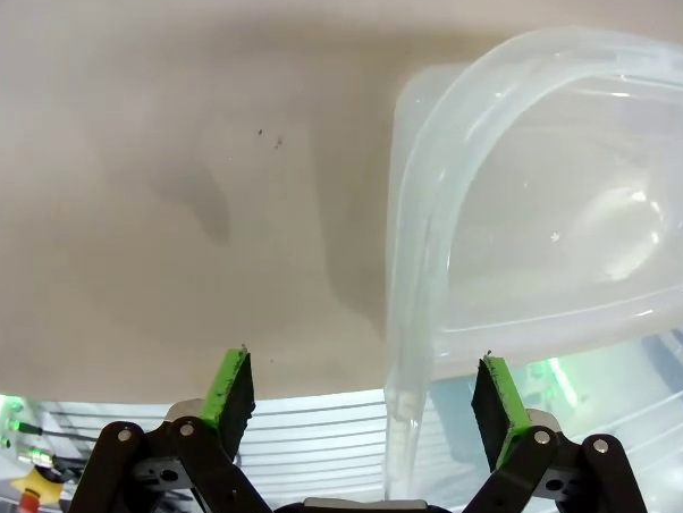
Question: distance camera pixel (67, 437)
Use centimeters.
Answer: 43.3

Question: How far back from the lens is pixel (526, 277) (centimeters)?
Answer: 20.9

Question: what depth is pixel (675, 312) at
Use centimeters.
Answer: 25.3

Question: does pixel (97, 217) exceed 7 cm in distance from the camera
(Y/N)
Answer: Y.

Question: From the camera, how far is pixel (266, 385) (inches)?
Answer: 9.0

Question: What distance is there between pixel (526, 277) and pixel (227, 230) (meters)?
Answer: 0.156

